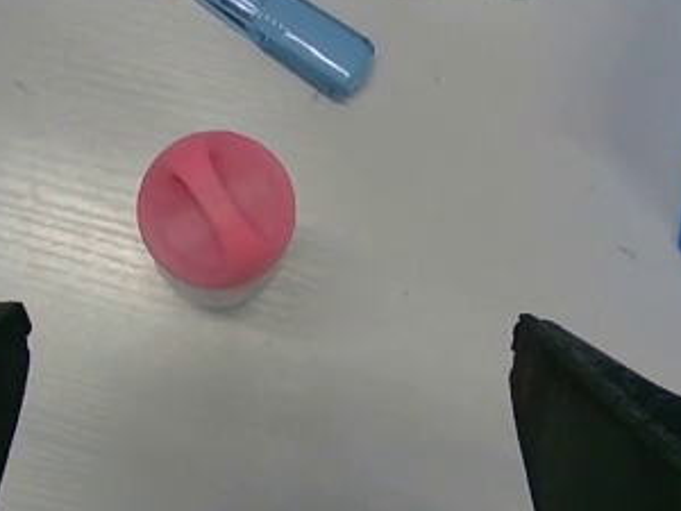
In this image, the depth of the spot at pixel (55, 262) is roughly 340 mm.
The distance between the camera and the spot at pixel (387, 387) comes out to 354 mm.
Between the spot at pixel (387, 387) and the spot at pixel (173, 5), the distance is 175 mm.
Straight-line distance, the spot at pixel (459, 244) to the spot at pixel (464, 73): 71 mm.
Seen from the camera, the spot at pixel (464, 73) lies at a depth of 369 mm.
Looking through the camera, the spot at pixel (593, 448) is about 107 mm away.
